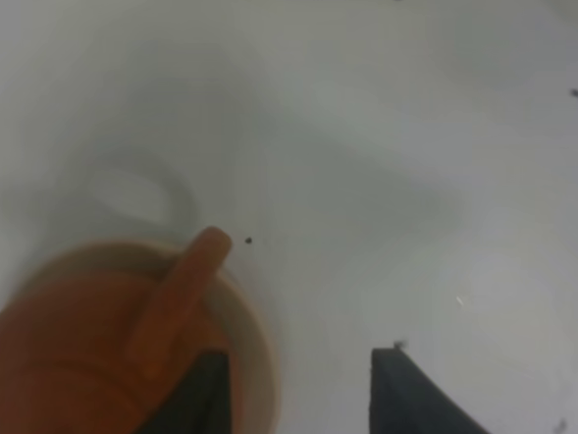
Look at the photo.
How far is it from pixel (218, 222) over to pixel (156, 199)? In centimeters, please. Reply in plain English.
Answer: The vector from pixel (218, 222) to pixel (156, 199) has a length of 2.5 centimeters.
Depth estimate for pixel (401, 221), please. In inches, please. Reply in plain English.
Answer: Pixel (401, 221) has a depth from the camera of 8.5 inches.
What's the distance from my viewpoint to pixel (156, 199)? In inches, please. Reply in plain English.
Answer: The distance from the camera to pixel (156, 199) is 8.8 inches.
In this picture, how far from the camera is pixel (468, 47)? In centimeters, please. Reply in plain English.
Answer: The range from the camera to pixel (468, 47) is 19.7 centimeters.
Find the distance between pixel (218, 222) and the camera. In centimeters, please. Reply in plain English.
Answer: In this image, the depth of pixel (218, 222) is roughly 22.4 centimeters.
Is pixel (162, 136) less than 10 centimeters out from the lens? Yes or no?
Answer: No.
